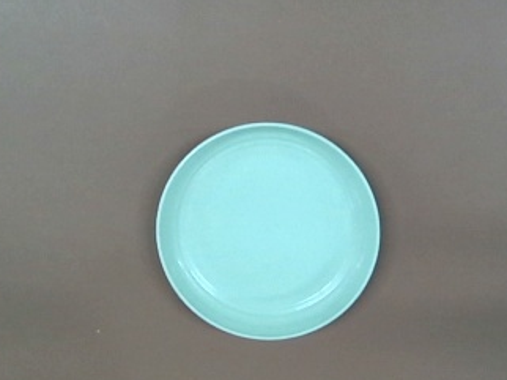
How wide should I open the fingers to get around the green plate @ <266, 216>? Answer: 0.197 m
